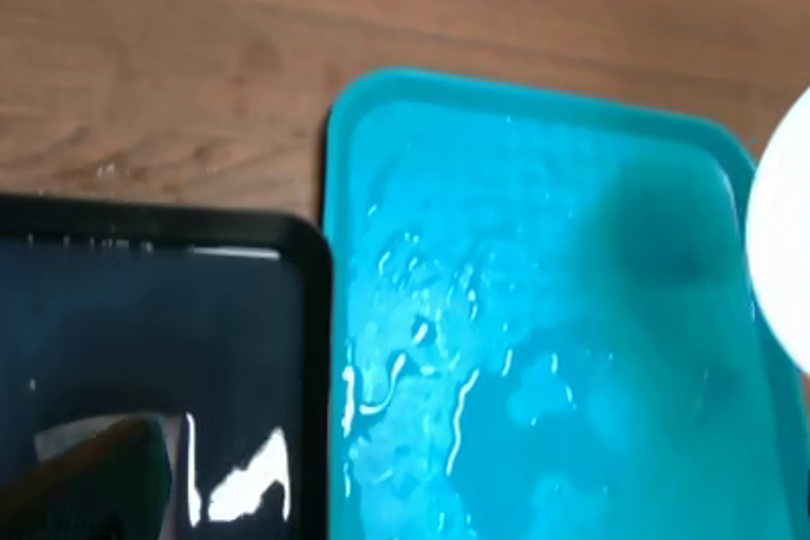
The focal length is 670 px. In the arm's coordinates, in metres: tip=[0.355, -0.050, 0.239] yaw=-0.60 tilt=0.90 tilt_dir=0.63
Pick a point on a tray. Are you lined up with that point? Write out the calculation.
Tray: at (530, 320)
Spot straight below the gripper: (281, 468)
Gap right in the picture: about 0.127 m
Gap up in the picture: about 0.081 m
Picture right, in the arm's axes = (cos(yaw), sin(yaw)) = (cos(-0.60), sin(-0.60)) = (0.825, -0.565)
Picture up, in the arm's axes = (-sin(yaw), cos(yaw)) = (0.565, 0.825)
Move = gap right * picture right + gap up * picture up = 0.127 * (0.825, -0.565) + 0.081 * (0.565, 0.825) = (0.151, -0.005) m
Target = tip + move = (0.355, -0.050) + (0.151, -0.005) = (0.506, -0.055) m
Length of the move = sqrt(0.151^2 + (-0.005)^2) = 0.151 m
Lined up (within 0.02 m)? 0.151 >= 0.02, so no
